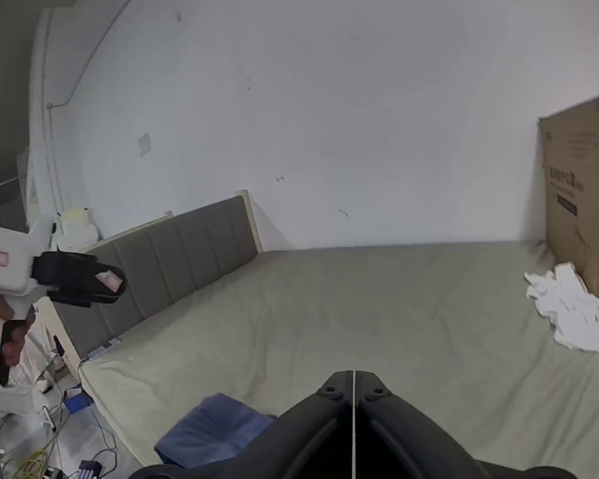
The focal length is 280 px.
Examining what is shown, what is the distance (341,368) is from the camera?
1.728ft

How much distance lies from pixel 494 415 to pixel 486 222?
0.910m

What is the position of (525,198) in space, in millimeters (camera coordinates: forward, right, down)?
(863, 885, -187)

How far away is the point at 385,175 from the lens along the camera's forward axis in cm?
118.2

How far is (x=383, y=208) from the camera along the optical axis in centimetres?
123.2

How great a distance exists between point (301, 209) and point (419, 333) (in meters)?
1.025

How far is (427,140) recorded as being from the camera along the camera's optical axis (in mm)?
1030

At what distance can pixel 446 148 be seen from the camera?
0.998 meters

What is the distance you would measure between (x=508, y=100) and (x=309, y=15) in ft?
3.311

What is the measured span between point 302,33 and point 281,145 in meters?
0.602

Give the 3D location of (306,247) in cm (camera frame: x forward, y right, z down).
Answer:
(154.3, 3.7, 4.6)

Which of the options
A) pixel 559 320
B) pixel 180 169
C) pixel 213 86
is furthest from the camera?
pixel 180 169

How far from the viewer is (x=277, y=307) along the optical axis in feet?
2.905

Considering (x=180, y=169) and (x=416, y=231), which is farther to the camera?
(x=180, y=169)

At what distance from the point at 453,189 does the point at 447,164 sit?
10.9cm

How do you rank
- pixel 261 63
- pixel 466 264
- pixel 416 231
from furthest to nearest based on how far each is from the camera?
pixel 261 63, pixel 416 231, pixel 466 264

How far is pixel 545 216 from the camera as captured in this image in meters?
0.827

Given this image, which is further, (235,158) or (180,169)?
(180,169)

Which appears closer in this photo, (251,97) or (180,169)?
(251,97)

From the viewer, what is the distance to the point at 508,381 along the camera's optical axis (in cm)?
34.5

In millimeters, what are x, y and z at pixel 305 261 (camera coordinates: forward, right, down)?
(1296, 29, 100)

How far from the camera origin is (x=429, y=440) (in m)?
0.053

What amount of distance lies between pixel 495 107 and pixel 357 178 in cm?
68.4
